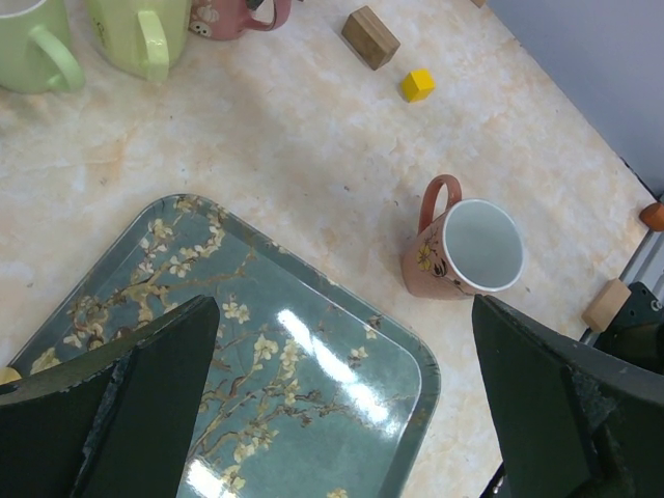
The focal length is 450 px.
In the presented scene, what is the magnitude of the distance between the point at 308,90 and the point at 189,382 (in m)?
0.415

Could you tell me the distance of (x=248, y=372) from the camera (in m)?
0.374

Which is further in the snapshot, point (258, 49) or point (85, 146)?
point (258, 49)

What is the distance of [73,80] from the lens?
0.330 meters

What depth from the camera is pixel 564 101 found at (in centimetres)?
62.0

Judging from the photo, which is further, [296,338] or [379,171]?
[379,171]

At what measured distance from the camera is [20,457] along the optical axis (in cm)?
6.0

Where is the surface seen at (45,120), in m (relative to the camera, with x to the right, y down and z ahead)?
(-0.245, -0.109, 0.385)

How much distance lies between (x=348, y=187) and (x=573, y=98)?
1.458ft

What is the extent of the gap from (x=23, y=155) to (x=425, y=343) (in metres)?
0.393

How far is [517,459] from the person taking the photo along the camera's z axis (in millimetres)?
111

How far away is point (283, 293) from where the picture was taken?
40.4 cm

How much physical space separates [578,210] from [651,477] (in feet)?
1.889

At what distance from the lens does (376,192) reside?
47.3 centimetres

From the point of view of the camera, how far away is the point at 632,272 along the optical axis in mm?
562

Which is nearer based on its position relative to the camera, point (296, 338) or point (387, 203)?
point (296, 338)

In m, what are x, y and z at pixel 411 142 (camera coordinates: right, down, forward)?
(0.090, -0.121, 0.508)
